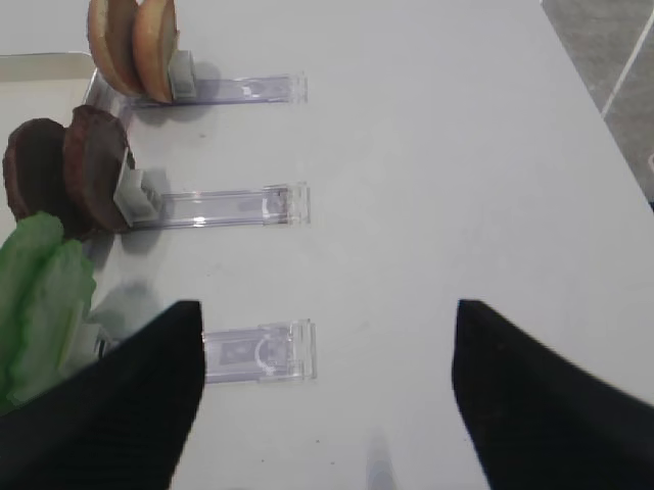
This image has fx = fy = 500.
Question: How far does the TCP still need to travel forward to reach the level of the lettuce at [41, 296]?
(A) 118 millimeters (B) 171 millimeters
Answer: A

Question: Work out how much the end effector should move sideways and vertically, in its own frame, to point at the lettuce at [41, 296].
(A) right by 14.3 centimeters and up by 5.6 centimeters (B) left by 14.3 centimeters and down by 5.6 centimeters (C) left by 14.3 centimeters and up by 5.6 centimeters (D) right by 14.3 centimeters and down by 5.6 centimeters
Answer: B

